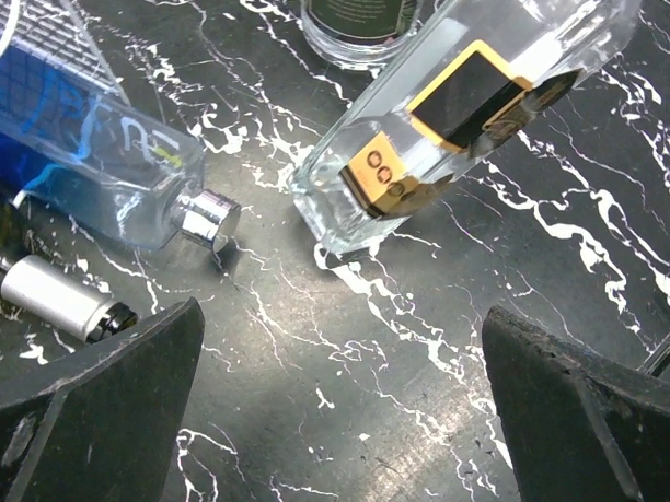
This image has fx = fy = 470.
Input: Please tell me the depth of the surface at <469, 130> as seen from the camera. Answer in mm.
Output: 236 millimetres, roughly.
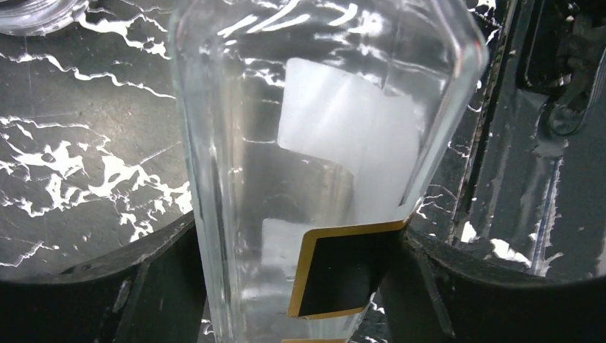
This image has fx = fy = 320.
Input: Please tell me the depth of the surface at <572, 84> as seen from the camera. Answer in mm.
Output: 264 millimetres, roughly.
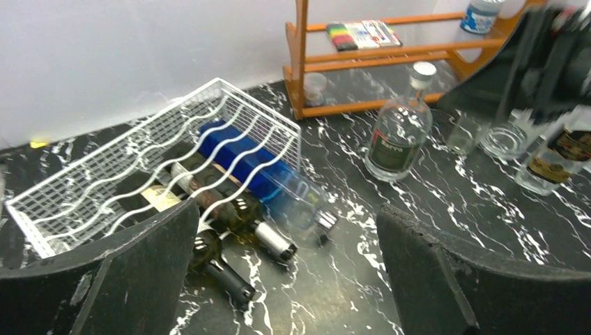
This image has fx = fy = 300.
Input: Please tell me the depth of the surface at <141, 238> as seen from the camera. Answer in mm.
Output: 95 millimetres, roughly.
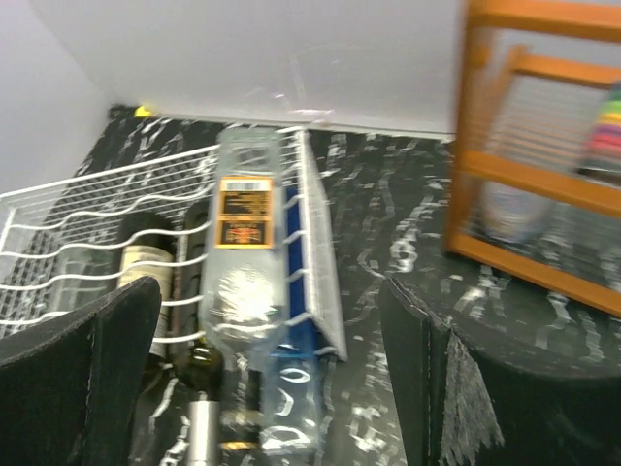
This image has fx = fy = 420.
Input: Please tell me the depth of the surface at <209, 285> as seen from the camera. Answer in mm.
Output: 325 millimetres, roughly.
